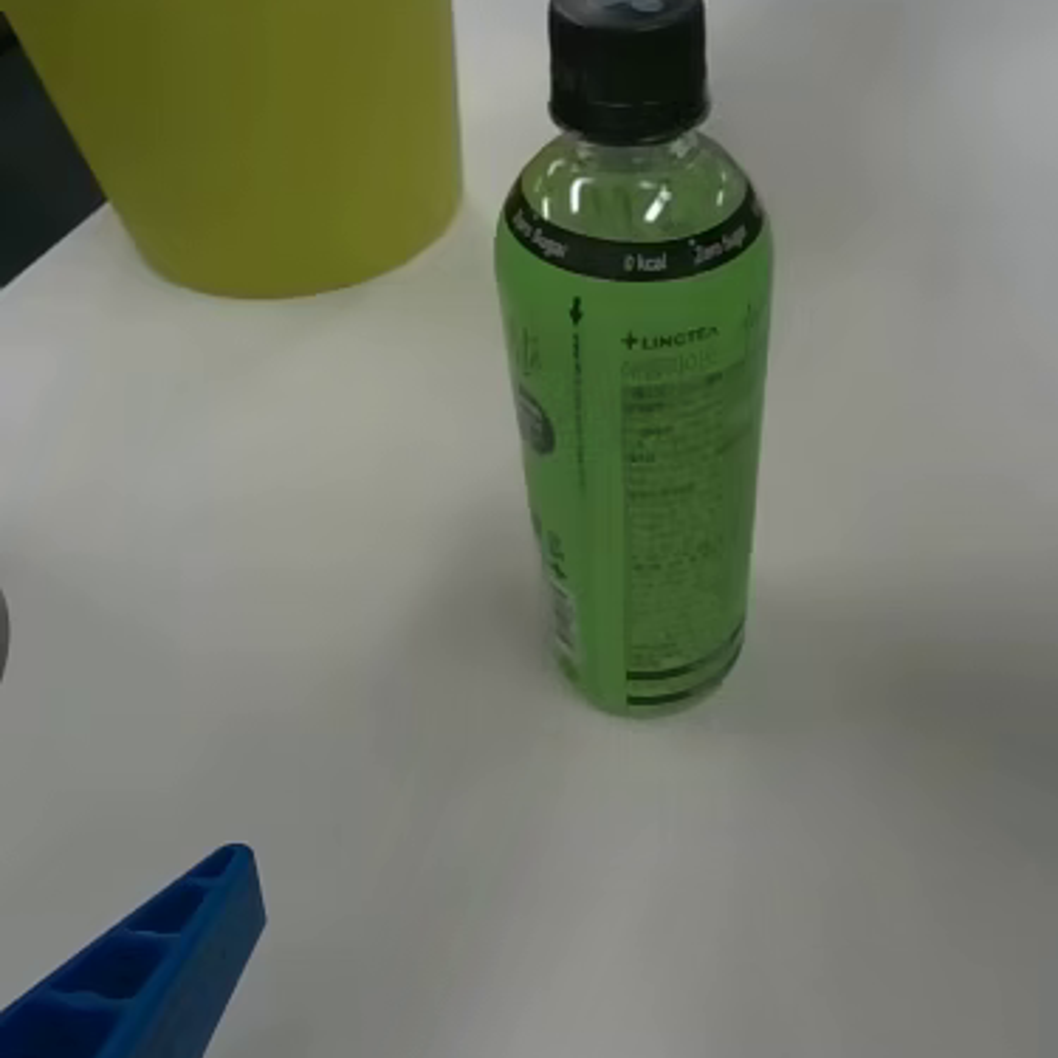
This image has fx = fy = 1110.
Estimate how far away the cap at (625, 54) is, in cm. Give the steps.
True size ≈ 2.9 cm
Opposite edges: (552, 57), (704, 52)
Size in the image = sqrt((704 - 552)^2 + (57 - 52)^2) = 152 px
Depth = focal length * true size / size in the image = 1110 * 2.9 / 152 = 21.2 cm
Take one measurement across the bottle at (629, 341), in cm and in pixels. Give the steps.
True size ≈ 5.9 cm
Opposite edges: (506, 341), (765, 341)
Size in the image = 765 - 506 = 259 px
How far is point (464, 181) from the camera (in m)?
0.548
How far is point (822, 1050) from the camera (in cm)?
28.0
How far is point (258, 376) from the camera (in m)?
0.451
